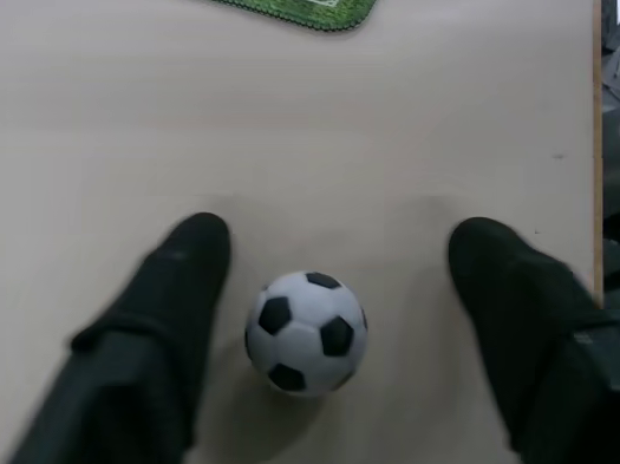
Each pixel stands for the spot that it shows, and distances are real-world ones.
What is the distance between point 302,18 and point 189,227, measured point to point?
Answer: approx. 11.2 centimeters
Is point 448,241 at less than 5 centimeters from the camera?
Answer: no
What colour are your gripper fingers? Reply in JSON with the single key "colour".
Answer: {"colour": "black"}
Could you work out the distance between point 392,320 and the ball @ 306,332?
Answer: approx. 2.8 centimeters
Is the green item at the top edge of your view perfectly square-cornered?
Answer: No, the corner of the green item that shows is rounded.
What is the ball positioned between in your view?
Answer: Your two gripper fingers
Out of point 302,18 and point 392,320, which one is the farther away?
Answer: point 302,18
